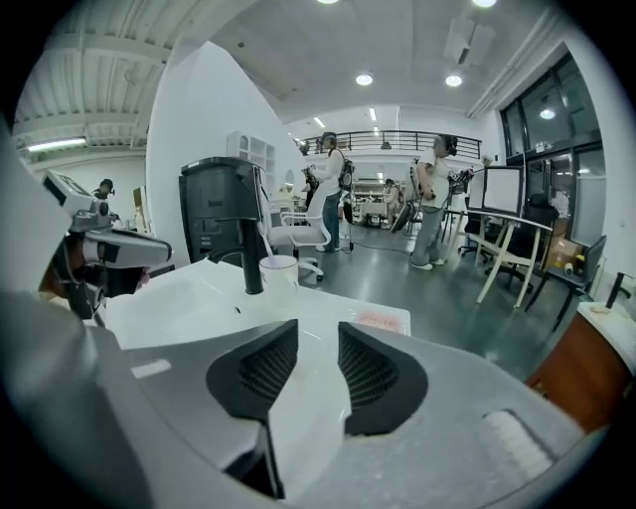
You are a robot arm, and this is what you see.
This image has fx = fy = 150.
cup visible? Yes
